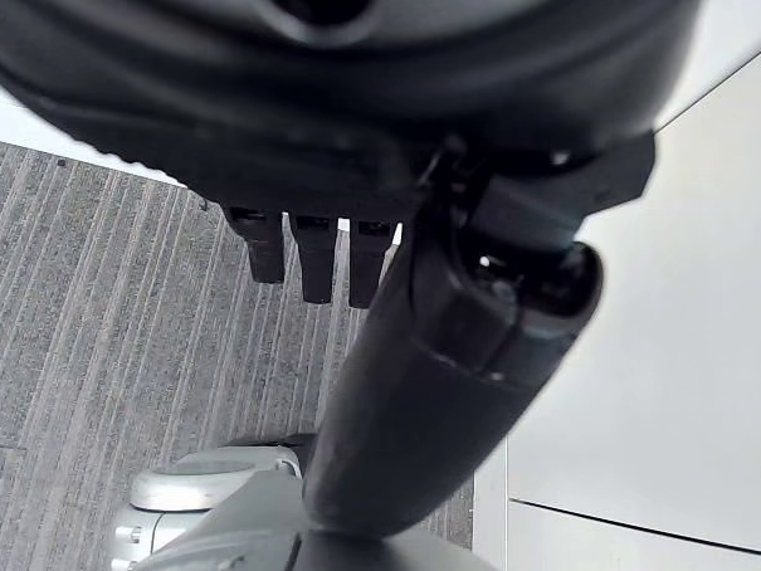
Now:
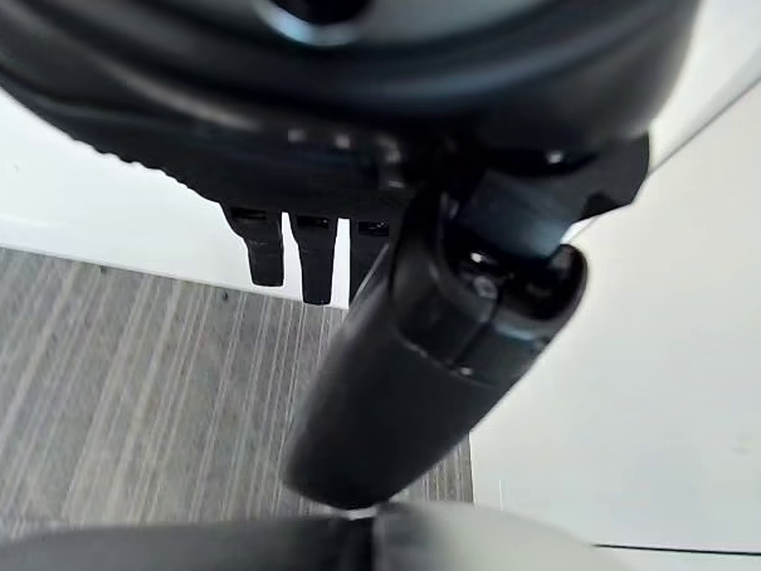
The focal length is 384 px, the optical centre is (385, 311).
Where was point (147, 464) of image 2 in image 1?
[114, 394]
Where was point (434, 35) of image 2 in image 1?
on the gripper
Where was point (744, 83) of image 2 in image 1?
out of view
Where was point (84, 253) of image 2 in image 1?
[36, 142]
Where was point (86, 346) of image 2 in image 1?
[42, 255]
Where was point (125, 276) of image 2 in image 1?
[87, 173]
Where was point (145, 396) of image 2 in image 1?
[111, 318]
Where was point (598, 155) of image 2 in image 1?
on the gripper
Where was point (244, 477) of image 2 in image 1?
[223, 414]
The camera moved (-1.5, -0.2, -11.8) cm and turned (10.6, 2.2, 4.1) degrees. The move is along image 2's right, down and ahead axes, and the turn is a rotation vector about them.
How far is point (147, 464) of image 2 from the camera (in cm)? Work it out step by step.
Same point in image 1: (114, 394)
Lens distortion: small
With the camera's turn undone = (114, 394) rotated by (-10.6, -2.2, -4.1) degrees = (82, 498)
Shift in x = 82 - 147 = -65 px
Pixels from centre = 82 - 385 = -303 px
Depth = (focal length × move right - pixels from centre × move ahead) / shift = (384 × (-1.5) - (-303) × (-11.8)) / (-65) = (-576 - 3575.4) / (-65) = -4151.4 / (-65) = 63.9 cm
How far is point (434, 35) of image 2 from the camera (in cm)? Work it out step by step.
Same point in image 1: it moves with the camera, so can't triangulate
Estimated depth ≈ 4.4 cm
